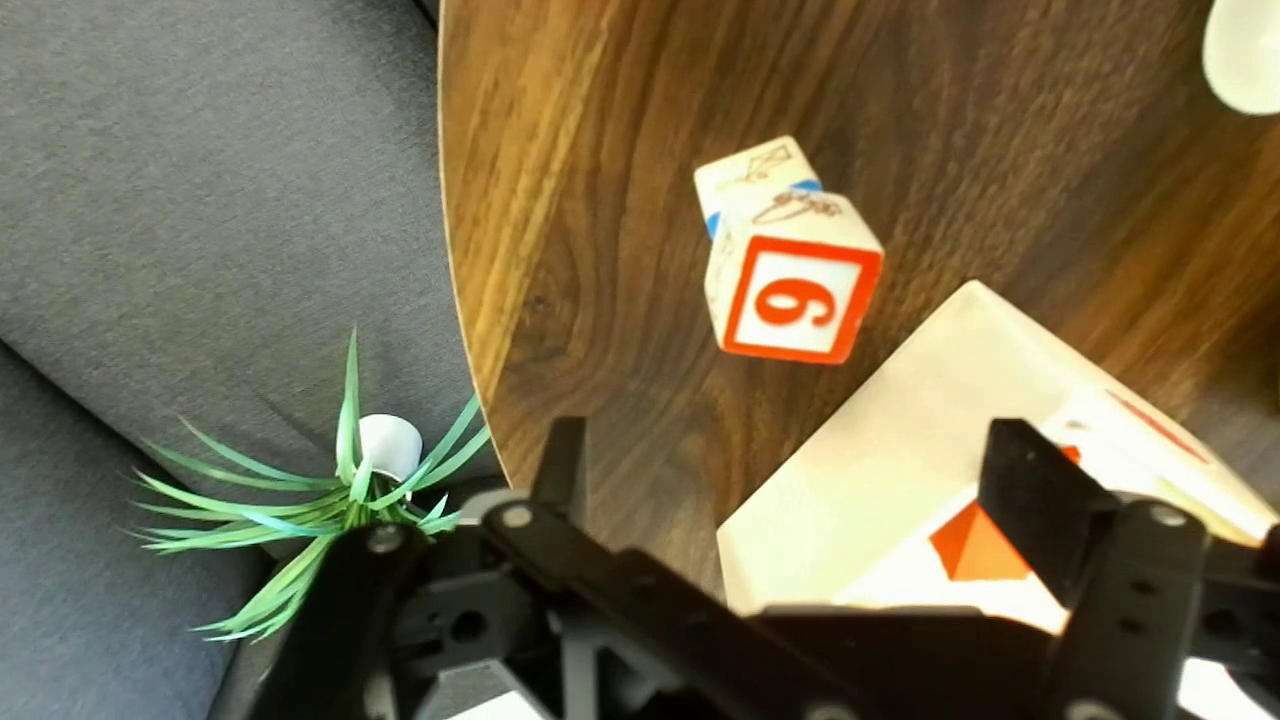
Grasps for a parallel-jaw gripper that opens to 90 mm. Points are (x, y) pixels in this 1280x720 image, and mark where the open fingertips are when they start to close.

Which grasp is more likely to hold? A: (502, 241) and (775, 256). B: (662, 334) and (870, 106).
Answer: B

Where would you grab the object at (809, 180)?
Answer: [[616, 226], [922, 258]]

